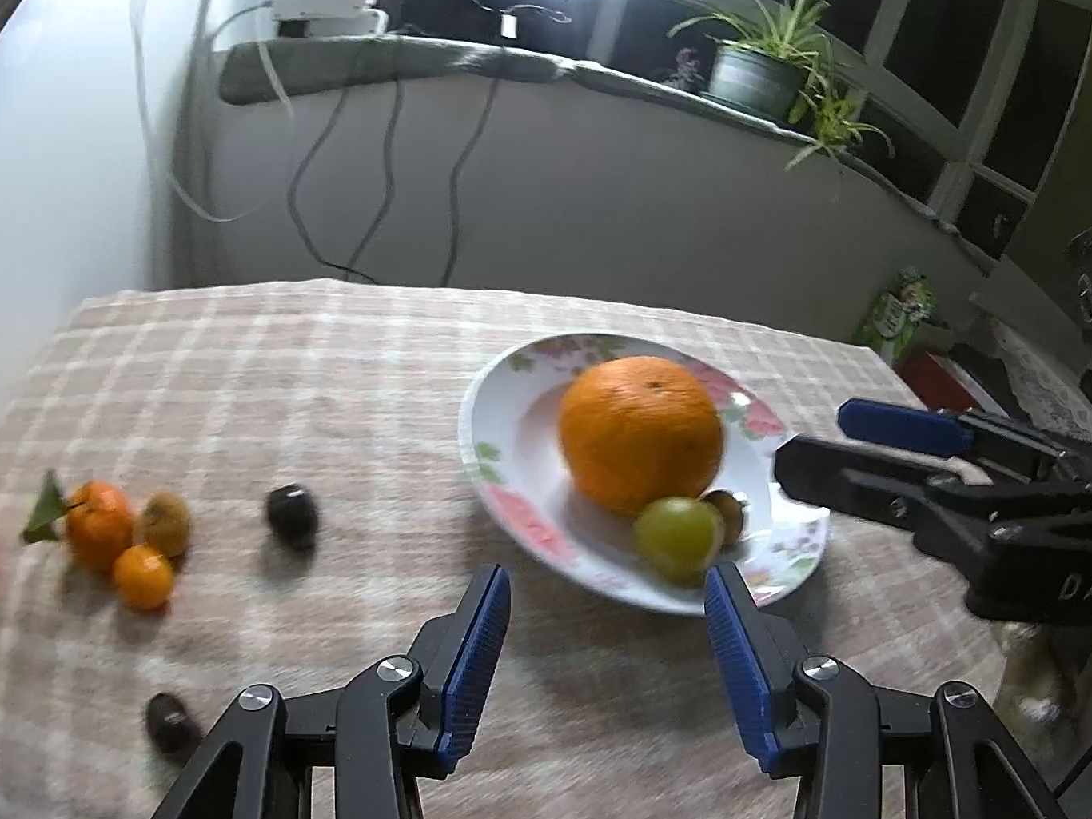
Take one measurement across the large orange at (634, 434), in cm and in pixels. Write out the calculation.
True size ≈ 6.6 cm
Edge pixels: (564, 456), (715, 409)
Size in pixels = √((715 − 564)² + (456 − 409)²) = 158 px
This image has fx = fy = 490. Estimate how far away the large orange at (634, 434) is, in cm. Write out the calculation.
Depth = focal length × true size / size in pixels = 490 × 6.6 / 158 = 20.5 cm
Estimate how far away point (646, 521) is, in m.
0.179
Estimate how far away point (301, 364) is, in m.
0.242
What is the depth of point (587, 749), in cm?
14.5
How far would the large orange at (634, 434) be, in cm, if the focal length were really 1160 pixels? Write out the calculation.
Depth = focal length × true size / size in pixels = 1160 × 6.6 / 158 = 48.5 cm
